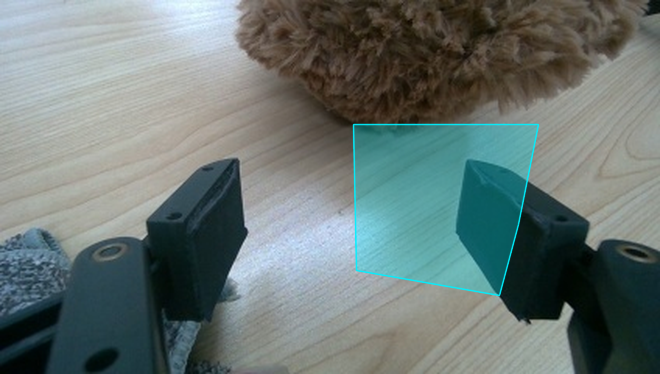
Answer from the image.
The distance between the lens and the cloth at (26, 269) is 10.3 cm.
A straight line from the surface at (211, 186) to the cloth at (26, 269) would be 7.1 cm long.
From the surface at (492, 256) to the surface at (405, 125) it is 9.8 cm.
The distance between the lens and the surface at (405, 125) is 17.2 cm.
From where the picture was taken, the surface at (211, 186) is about 8.5 cm away.
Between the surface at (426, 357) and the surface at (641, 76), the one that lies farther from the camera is the surface at (641, 76).
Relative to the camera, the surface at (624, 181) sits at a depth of 17.7 cm.
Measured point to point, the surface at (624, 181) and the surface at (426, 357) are 14.7 cm apart.
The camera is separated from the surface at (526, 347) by 13.1 cm.
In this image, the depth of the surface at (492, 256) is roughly 8.7 cm.
